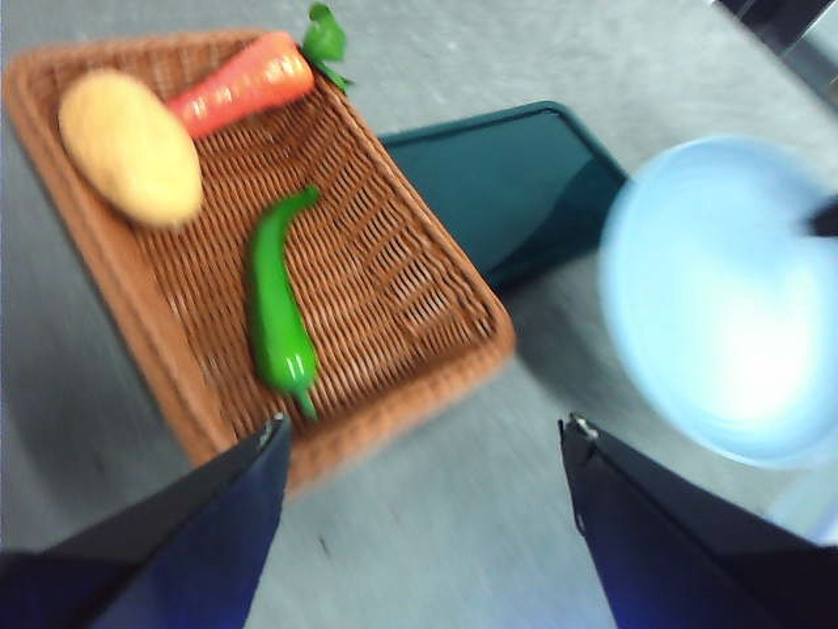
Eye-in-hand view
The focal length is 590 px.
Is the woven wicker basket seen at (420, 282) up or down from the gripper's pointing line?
down
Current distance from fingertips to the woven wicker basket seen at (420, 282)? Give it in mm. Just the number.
260
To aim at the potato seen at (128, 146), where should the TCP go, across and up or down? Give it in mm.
161 left, 45 up
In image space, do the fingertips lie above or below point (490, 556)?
above
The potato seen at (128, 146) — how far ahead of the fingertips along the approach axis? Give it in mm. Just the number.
217
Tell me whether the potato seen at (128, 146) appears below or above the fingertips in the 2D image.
above
